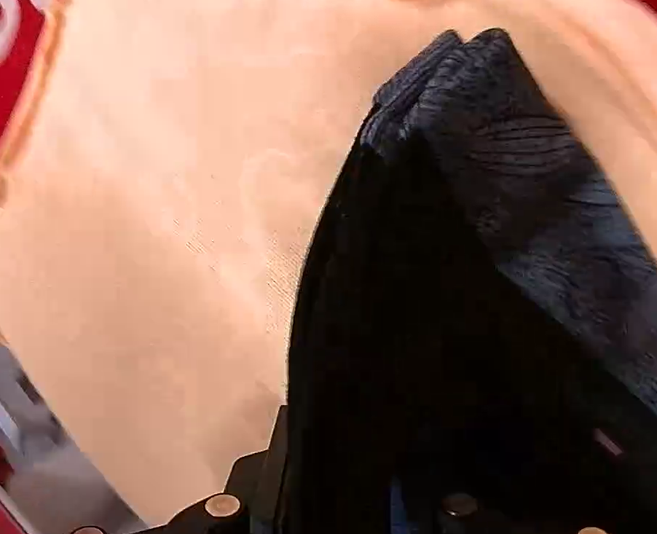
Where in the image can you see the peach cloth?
x=203, y=174
